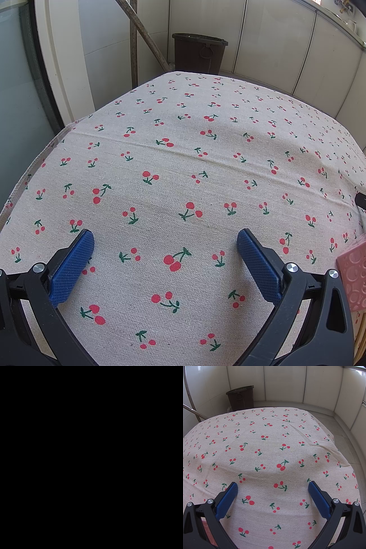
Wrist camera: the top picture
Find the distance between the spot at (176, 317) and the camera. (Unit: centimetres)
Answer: 8.4 centimetres.
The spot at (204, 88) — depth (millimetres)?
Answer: 243 millimetres.
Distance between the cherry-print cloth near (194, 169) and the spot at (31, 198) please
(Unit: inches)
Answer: 6.2 inches.
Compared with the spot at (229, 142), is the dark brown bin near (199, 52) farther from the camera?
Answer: Yes.
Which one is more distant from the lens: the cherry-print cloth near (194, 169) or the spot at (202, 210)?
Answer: The cherry-print cloth near (194, 169).
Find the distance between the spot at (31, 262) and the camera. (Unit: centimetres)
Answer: 8.5 centimetres.
